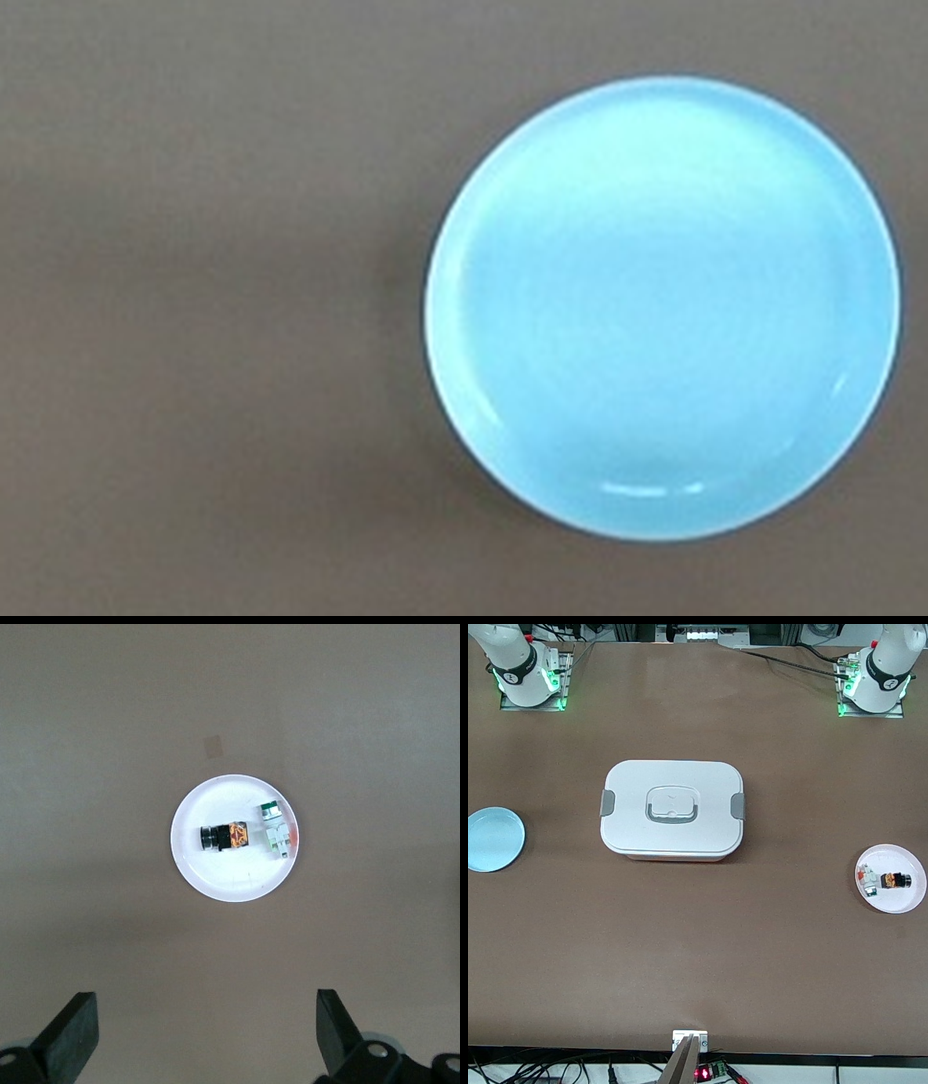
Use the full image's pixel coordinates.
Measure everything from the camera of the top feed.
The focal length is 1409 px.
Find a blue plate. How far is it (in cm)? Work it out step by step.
Pixel: (661, 305)
Endpoints: (422, 310), (900, 310)
Span in pixels = 900 - 422 = 478 px
Actual span: about 18.7 cm
Depth = focal length * actual span / span in pixels = 1409 * 18.7 / 478 = 55.1 cm
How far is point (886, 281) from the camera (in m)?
0.544
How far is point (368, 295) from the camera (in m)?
0.564
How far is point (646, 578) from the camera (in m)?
0.597
